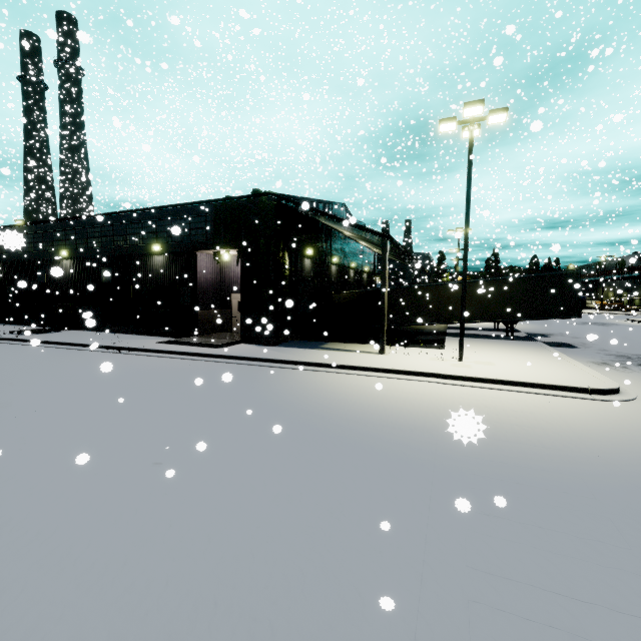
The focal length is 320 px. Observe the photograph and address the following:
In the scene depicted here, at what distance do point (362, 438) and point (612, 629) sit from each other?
4284 mm

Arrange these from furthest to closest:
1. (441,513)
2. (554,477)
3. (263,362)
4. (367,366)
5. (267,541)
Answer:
1. (263,362)
2. (367,366)
3. (554,477)
4. (441,513)
5. (267,541)

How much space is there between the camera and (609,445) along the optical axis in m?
6.66

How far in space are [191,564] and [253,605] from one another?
93 cm

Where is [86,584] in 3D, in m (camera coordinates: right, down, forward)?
(-2.45, 2.76, 3.36)

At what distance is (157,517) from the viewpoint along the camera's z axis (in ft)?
14.3

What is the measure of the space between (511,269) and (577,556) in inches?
3485

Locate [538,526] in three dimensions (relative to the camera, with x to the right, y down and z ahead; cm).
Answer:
(290, 274, 427)

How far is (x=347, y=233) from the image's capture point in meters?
22.5

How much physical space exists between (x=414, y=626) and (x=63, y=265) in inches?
1141

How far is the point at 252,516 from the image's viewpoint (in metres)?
4.40

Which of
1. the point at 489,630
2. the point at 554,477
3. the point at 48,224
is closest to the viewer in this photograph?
the point at 489,630

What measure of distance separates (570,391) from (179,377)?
13.0 m

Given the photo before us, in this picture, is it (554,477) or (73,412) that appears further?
(73,412)

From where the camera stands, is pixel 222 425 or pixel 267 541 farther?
pixel 222 425

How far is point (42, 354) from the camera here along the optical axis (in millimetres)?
15633

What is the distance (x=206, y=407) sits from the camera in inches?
339

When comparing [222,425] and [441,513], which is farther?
[222,425]

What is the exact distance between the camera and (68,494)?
4.86m

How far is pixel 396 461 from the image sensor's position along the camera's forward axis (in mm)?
5887

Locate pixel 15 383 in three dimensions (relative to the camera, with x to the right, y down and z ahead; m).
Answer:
(-10.17, 2.09, 10.69)

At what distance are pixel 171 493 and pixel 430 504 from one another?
3.89 meters

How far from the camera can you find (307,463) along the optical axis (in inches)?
228
